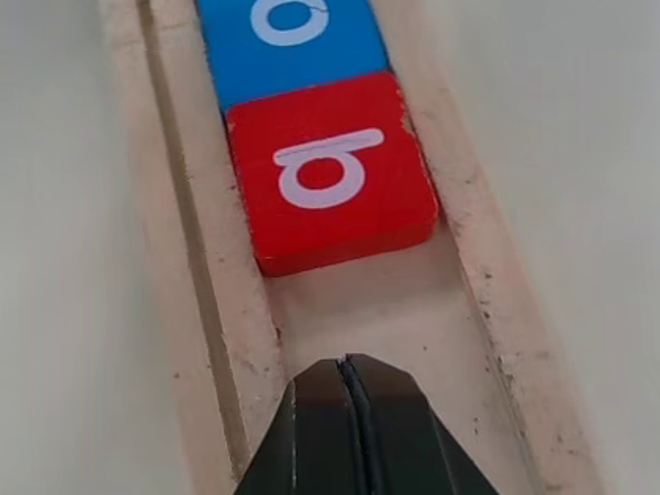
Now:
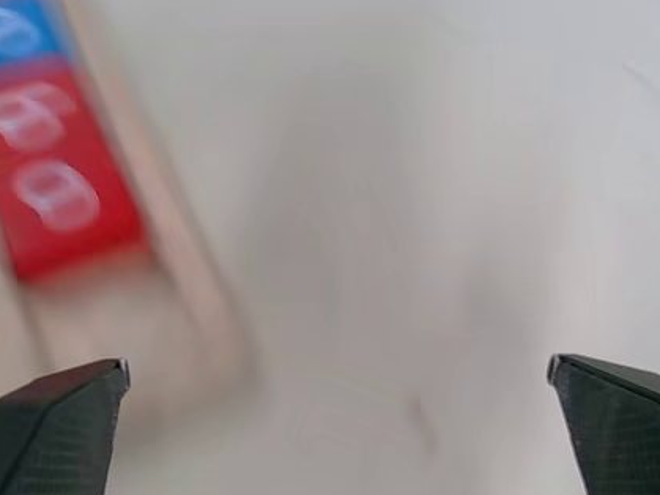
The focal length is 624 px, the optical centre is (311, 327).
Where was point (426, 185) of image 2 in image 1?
out of view
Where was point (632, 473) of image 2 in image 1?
on the gripper
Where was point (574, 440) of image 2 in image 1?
on the gripper
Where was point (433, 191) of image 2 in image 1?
out of view
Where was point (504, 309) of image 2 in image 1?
out of view
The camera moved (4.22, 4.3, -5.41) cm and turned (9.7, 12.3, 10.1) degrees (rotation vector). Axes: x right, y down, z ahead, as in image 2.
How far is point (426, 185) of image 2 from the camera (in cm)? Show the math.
In image 1: out of view, so can't triangulate
Depth ≈ 17.1 cm
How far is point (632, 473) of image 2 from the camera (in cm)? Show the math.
In image 1: it moves with the camera, so can't triangulate
Depth ≈ 7.8 cm
